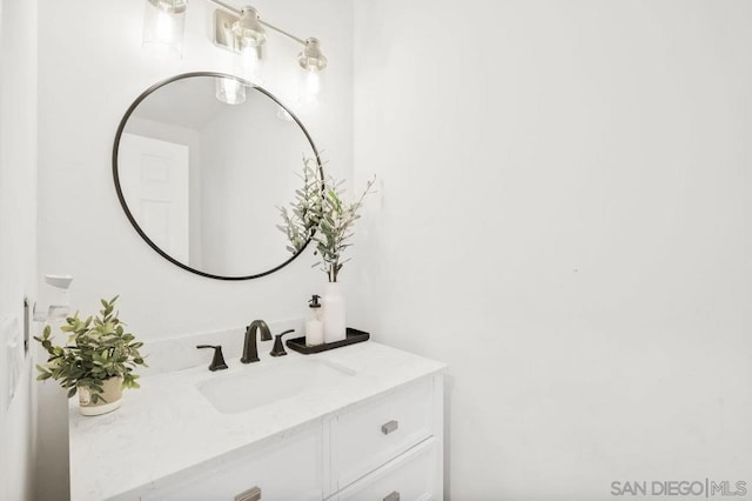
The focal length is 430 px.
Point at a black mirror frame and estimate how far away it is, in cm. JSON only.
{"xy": [120, 189], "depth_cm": 118.1}
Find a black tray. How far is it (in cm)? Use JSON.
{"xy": [327, 346], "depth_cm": 141.6}
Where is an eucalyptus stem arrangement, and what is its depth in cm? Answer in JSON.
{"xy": [322, 218], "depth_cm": 144.7}
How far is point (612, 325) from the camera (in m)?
1.078
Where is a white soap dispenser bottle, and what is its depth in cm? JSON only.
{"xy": [314, 322], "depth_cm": 143.3}
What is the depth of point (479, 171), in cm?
130.1
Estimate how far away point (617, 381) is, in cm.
107.6
